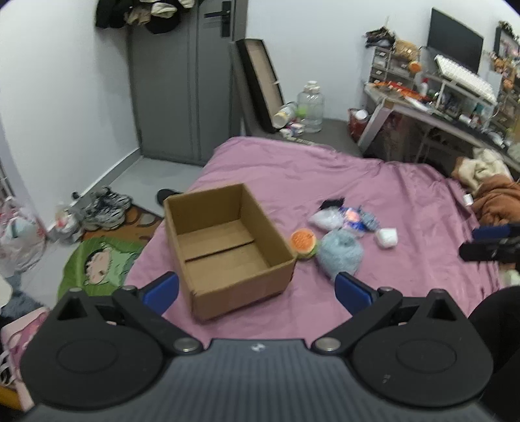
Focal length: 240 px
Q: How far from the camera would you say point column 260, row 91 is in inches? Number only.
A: 34.5
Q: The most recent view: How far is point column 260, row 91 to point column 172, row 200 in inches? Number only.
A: 26.5
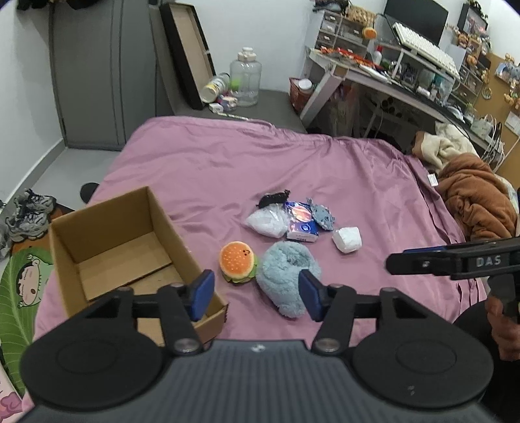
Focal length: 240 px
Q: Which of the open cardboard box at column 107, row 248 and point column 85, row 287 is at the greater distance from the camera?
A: open cardboard box at column 107, row 248
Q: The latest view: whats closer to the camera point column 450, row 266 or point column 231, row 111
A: point column 450, row 266
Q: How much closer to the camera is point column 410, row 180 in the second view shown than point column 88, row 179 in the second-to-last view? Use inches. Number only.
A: 23.6
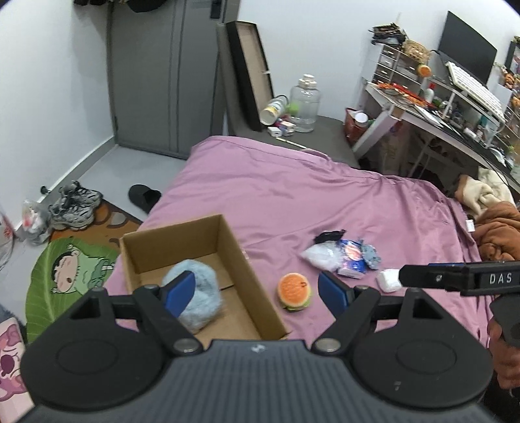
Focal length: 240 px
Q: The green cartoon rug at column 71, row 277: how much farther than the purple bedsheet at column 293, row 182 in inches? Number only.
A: 7.0
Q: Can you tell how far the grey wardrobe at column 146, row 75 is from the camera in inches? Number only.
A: 43.4
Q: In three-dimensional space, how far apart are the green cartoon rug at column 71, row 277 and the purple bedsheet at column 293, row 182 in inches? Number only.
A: 36.5
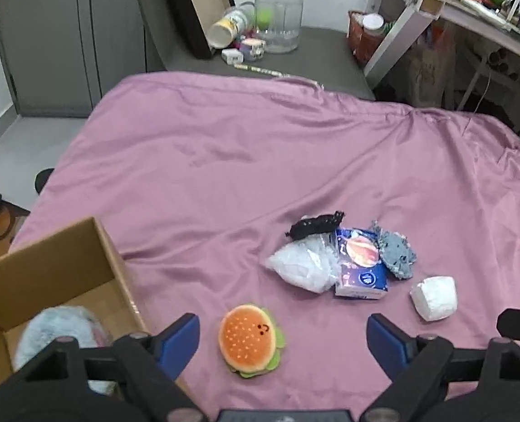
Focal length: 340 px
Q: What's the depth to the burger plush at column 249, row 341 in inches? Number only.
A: 10.3
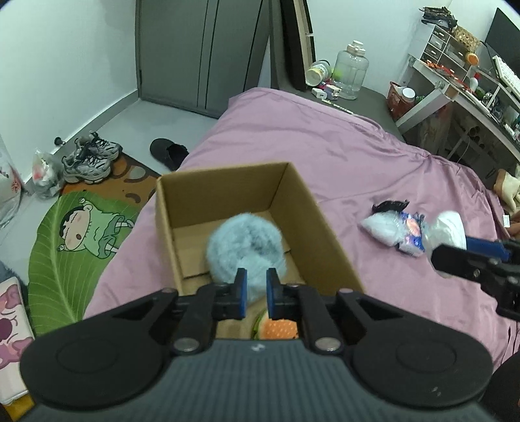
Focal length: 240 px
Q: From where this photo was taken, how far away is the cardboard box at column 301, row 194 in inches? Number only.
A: 10.9
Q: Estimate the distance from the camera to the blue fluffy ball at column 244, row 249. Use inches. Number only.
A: 9.4
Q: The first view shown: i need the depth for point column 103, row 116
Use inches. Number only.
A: 46.8
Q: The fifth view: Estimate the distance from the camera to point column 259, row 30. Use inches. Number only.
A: 34.9
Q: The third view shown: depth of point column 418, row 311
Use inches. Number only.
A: 3.0
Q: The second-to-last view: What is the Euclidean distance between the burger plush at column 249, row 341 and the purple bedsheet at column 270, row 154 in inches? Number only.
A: 10.4
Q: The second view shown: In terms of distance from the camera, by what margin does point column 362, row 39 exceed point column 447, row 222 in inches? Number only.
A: 8.8
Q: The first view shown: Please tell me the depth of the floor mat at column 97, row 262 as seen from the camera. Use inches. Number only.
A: 36.9
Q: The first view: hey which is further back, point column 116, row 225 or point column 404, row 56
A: point column 116, row 225
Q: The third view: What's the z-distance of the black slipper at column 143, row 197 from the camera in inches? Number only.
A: 41.2
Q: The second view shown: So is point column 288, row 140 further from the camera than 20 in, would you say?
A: Yes
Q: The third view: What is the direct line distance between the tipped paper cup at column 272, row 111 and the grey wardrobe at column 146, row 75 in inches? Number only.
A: 32.9
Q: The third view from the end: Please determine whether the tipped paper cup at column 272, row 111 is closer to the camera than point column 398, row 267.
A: No
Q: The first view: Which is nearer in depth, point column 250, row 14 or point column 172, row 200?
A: point column 172, row 200
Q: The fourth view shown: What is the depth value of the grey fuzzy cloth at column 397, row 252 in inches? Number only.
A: 13.4
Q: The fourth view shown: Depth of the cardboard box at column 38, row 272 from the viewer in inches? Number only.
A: 9.7
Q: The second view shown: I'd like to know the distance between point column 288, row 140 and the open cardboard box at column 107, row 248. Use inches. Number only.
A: 20.3
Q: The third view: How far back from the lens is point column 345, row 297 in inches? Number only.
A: 4.1
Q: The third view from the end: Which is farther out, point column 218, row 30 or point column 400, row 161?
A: point column 400, row 161
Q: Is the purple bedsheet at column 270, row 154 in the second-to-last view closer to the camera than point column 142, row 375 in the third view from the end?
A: No
